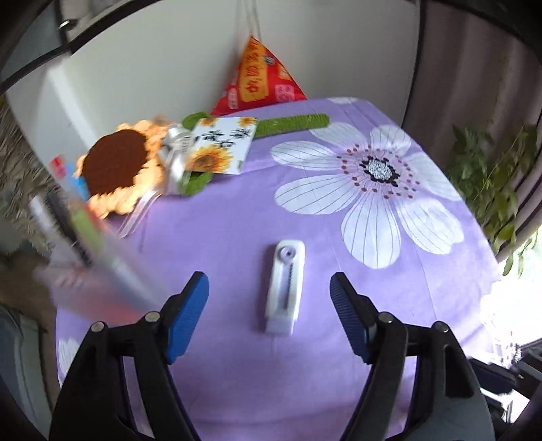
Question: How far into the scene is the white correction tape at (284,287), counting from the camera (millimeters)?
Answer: 150 mm

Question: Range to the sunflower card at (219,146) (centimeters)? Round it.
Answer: 24 cm

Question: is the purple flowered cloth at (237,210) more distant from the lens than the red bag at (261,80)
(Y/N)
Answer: N

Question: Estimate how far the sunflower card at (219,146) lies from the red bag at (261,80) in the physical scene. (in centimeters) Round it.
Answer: 22 cm

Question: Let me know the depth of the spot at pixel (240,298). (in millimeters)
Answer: 161 mm

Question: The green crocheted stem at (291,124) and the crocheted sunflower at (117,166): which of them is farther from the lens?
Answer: the green crocheted stem

